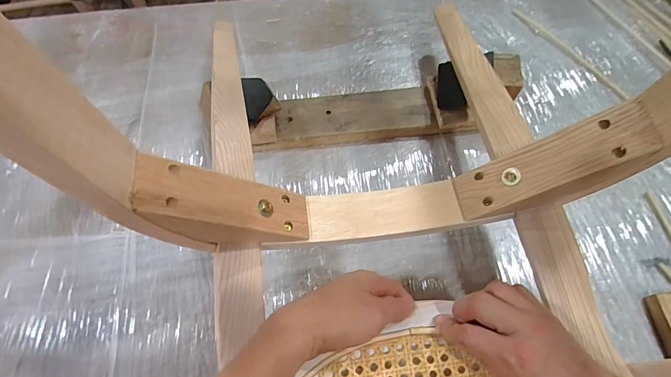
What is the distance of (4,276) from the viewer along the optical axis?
1.686 ft

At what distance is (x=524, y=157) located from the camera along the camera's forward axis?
0.389 m

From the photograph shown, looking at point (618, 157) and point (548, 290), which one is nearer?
point (618, 157)

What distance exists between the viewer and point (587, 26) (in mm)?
738

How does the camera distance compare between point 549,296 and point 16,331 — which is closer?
point 549,296

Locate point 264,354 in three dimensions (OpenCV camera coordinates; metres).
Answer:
(-0.054, 0.127, 0.290)

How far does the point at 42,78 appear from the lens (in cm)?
21.2

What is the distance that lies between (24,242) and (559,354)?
664mm

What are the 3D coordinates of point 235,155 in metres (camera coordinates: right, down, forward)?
(-0.115, -0.038, 0.434)

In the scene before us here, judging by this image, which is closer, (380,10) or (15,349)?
(15,349)

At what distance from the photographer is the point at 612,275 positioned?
510mm

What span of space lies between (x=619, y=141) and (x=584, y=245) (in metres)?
0.247

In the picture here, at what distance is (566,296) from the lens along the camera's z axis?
14.65 inches

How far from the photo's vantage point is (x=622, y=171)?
13.75 inches

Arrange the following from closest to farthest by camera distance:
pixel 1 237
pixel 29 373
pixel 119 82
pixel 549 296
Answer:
pixel 549 296 → pixel 29 373 → pixel 1 237 → pixel 119 82

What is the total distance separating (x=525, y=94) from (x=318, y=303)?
1.824ft

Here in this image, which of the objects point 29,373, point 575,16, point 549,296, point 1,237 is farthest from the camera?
point 575,16

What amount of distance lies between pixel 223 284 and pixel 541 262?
0.321 metres

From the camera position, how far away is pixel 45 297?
0.502 m

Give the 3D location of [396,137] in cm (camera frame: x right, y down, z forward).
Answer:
(10.0, -8.4, 62.4)

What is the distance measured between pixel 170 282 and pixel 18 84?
0.368 m

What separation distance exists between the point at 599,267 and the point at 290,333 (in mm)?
446

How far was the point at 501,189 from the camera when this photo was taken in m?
0.397
